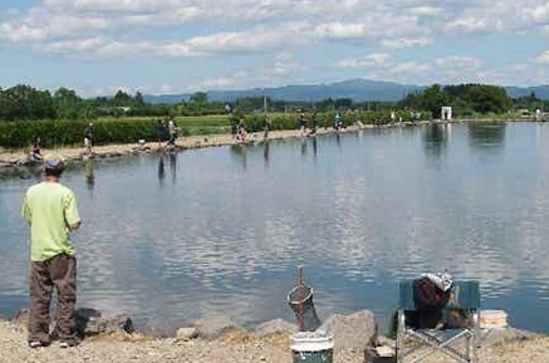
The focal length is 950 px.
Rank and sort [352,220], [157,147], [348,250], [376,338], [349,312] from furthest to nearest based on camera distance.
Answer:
[157,147]
[352,220]
[348,250]
[349,312]
[376,338]

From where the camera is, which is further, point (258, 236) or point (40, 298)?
point (258, 236)

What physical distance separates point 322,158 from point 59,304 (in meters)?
30.5

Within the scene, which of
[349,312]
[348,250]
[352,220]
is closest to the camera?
[349,312]

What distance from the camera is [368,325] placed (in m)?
9.10

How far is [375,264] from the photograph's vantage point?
14403 millimetres

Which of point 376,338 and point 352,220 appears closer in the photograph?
point 376,338

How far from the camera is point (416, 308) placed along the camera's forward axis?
7.73 m

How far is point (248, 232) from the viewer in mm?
17787

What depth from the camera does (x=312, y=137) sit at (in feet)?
207

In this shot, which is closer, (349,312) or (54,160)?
(54,160)

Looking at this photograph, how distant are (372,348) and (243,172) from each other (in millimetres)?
24616

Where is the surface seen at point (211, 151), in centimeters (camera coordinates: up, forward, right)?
(149, 4661, -310)

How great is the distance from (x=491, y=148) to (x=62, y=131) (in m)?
20.7

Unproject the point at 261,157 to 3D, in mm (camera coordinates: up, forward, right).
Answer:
(1038, 41052, -545)

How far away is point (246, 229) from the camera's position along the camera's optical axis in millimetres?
18270

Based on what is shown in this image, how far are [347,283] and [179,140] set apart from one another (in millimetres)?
41746

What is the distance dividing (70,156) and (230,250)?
85.7ft

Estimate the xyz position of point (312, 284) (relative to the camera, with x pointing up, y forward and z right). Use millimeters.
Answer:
(-1410, 12997, 517)

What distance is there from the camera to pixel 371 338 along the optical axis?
8423mm

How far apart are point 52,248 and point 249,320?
9.66ft

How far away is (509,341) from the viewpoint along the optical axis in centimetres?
901

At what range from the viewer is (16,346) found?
9.05 metres
